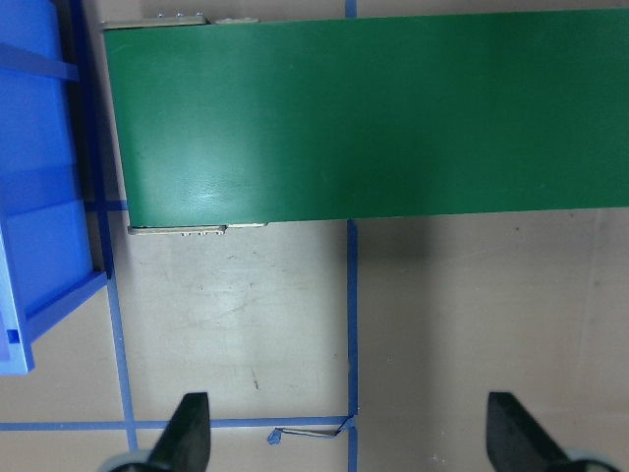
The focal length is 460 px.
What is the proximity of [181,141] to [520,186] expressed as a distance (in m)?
0.277

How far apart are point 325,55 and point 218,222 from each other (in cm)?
15.7

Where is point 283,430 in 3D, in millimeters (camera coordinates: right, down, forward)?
(-42, 211, 499)

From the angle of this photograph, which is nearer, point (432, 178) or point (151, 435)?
point (432, 178)

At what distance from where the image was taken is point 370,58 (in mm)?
356

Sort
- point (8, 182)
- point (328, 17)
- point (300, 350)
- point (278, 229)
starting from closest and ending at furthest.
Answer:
point (8, 182)
point (328, 17)
point (278, 229)
point (300, 350)

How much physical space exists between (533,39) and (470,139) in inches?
3.44

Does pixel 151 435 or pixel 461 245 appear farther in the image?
pixel 151 435

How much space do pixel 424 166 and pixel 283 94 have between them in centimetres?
12.6

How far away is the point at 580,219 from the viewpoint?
44.9cm

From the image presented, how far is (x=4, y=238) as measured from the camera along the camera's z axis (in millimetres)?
307

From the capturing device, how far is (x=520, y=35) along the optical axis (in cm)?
35.3

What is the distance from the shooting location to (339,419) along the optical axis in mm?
497

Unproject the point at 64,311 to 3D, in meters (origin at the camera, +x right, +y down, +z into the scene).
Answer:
(-0.213, 0.062, 0.378)

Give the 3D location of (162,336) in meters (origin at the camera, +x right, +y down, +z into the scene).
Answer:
(-0.165, 0.104, 0.475)

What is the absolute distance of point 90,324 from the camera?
0.470 metres

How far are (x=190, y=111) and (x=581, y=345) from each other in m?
0.449

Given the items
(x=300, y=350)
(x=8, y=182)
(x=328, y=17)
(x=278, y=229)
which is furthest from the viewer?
(x=300, y=350)

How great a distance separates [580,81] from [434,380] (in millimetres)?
315

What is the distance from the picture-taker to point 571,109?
0.364 meters

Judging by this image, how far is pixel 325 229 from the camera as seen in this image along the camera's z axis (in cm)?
44.9

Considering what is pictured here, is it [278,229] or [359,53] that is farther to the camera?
[278,229]

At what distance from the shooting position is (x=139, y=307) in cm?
46.7
